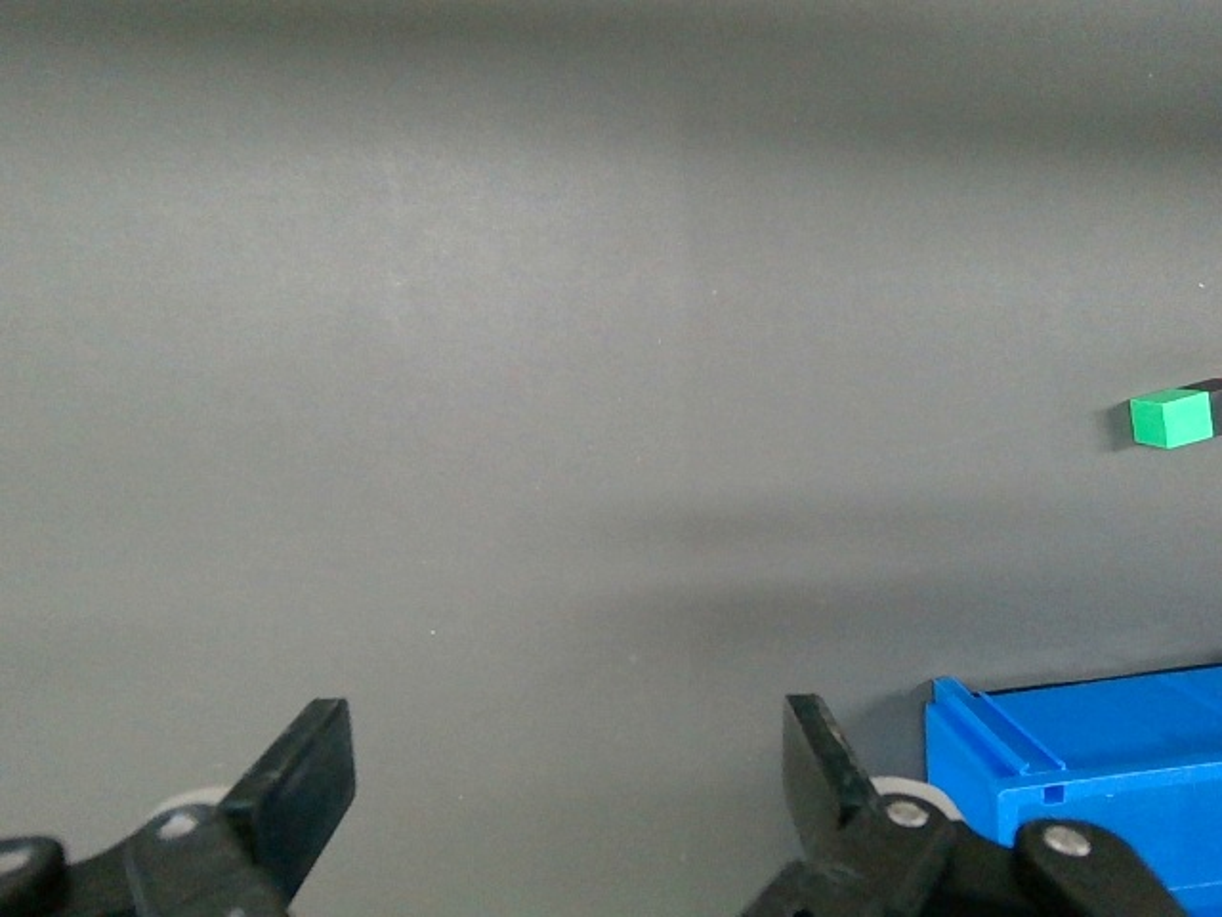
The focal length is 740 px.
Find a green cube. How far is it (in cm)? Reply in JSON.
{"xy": [1169, 417], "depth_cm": 53.6}
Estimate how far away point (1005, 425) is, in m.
0.569
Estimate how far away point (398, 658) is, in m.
0.586
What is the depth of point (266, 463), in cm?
55.5
